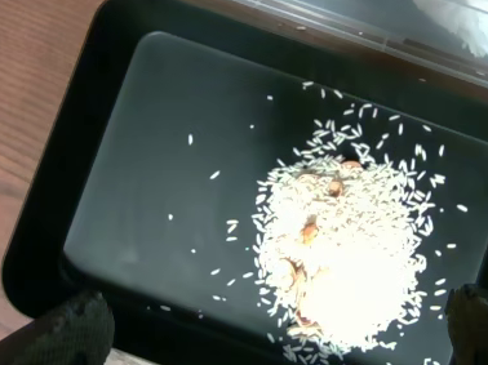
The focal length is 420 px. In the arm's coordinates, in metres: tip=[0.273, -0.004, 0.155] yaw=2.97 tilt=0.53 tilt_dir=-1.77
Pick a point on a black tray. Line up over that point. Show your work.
Black tray: at (211, 63)
Where the gripper would land: (269, 237)
Offset right in the image: about -0.038 m
Offset up in the image: about 0.107 m
Image right, in the arm's axes = (cos(yaw), sin(yaw)) = (cos(2.97), sin(2.97)) = (-0.985, 0.171)
Image up, in the arm's axes = (-sin(yaw), cos(yaw)) = (-0.171, -0.985)
Move = offset right * image right + offset up * image up = -0.038 * (-0.985, 0.171) + 0.107 * (-0.171, -0.985) = (0.019, -0.112) m
New position = tip + move = (0.273, -0.004) + (0.019, -0.112) = (0.292, -0.116) m
Length of the move = sqrt(0.019^2 + (-0.112)^2) = 0.114 m
Lined up before moving (within 0.02 m)? 0.114 >= 0.02, so no
